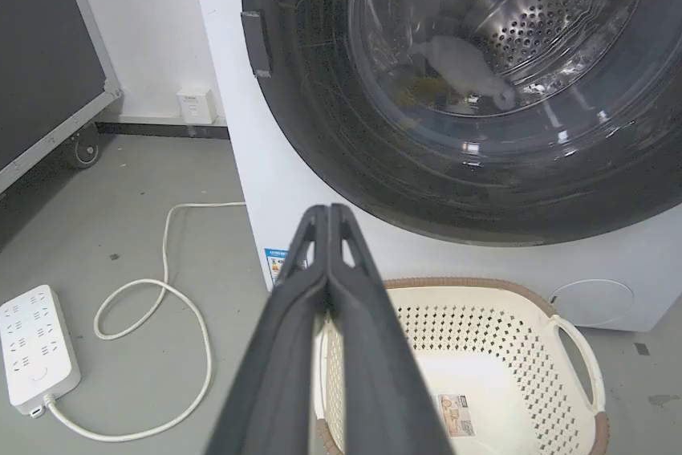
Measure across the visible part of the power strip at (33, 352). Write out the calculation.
Real span ≈ 11.3 cm
Endpoints: (4, 361), (70, 342)
Span in the image = √((70 − 4)² + (361 − 342)²) = 69 px
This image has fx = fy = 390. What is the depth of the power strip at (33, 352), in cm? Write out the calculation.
Depth = focal length × real span ÷ span in the image = 390 × 11.3 ÷ 69 = 63.9 cm
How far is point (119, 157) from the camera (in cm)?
114.6
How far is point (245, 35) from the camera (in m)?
0.38
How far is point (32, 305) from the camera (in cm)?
71.6
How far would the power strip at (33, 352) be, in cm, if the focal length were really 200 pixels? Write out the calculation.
Depth = focal length × real span ÷ span in the image = 200 × 11.3 ÷ 69 = 32.8 cm
